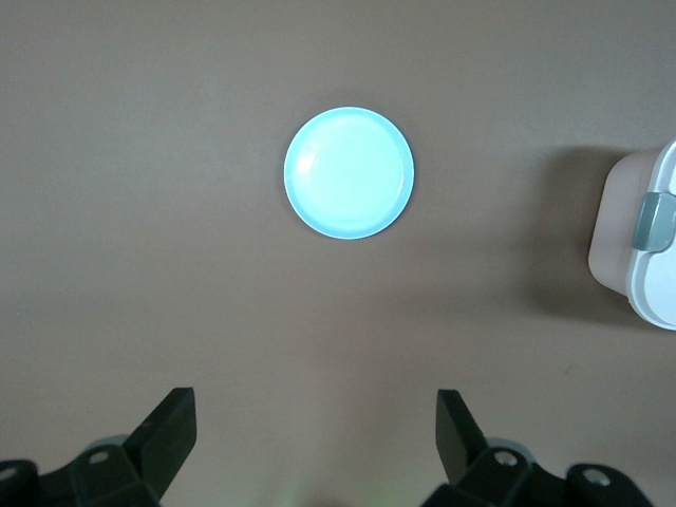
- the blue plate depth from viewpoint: 589 millimeters.
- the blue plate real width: 184 millimeters.
